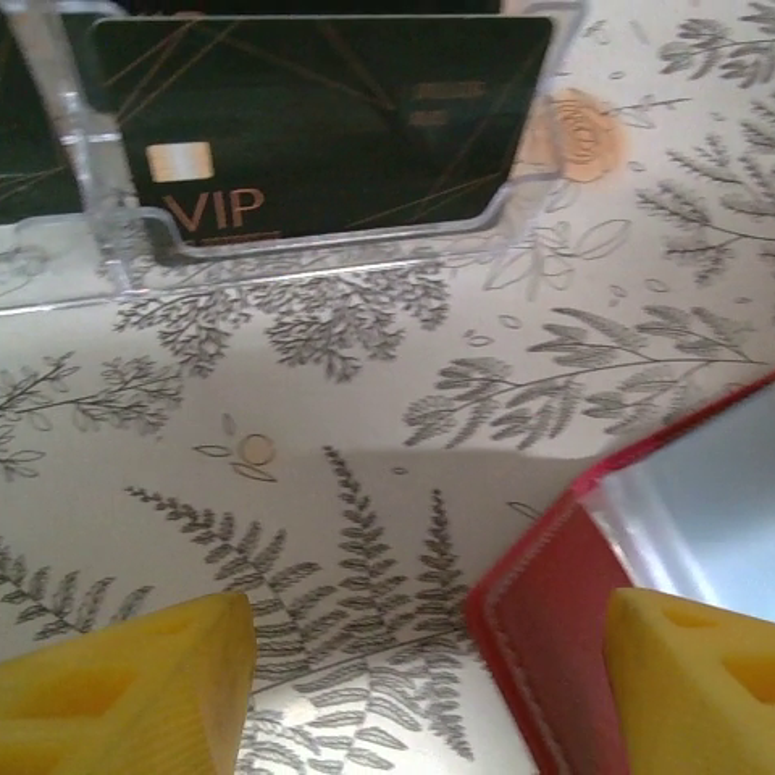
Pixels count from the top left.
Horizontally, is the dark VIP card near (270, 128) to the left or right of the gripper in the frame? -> left
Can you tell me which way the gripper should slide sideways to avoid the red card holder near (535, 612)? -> left
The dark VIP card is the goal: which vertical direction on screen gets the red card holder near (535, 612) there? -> up
